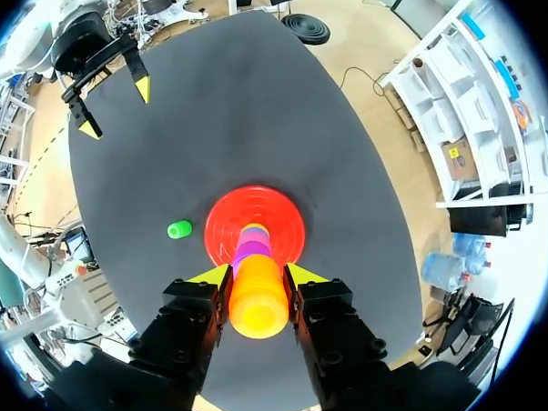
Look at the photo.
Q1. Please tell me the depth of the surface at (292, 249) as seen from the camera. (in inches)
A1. 12.3 in

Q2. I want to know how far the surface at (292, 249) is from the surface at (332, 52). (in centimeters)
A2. 158.3 cm

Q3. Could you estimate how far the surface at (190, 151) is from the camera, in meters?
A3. 0.321 m

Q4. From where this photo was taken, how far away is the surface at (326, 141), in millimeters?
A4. 344 mm

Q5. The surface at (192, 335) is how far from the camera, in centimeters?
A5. 5.5 cm

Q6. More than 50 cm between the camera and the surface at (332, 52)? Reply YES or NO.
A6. YES

